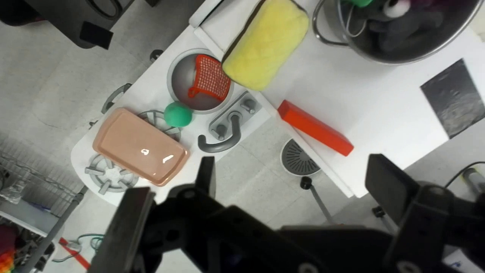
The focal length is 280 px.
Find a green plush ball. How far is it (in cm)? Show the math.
Location: (177, 111)
Edges: (164, 114), (191, 114)
Size in the image = 191 - 164 = 27 px
Physical size ~ 6.5 cm
Distance = focal length * physical size / size in the image = 280 * 6.5 / 27 = 67.4 cm
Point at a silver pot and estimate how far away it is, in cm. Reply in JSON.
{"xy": [420, 46], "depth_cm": 24.7}
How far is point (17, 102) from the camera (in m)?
1.13
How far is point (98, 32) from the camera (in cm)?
38.4
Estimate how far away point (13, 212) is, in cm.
109.5
